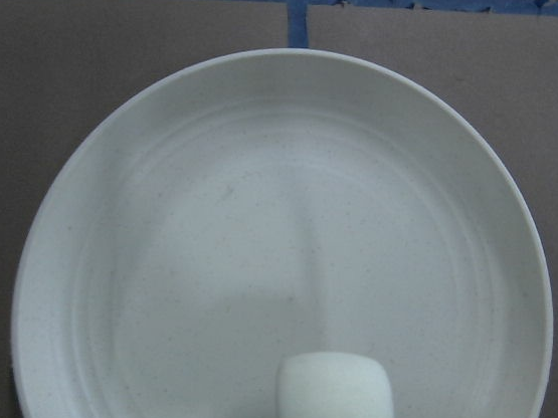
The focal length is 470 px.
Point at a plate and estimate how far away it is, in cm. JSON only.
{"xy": [279, 204], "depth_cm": 20.7}
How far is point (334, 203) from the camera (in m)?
0.209
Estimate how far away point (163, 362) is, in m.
0.189
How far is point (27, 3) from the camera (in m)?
0.216
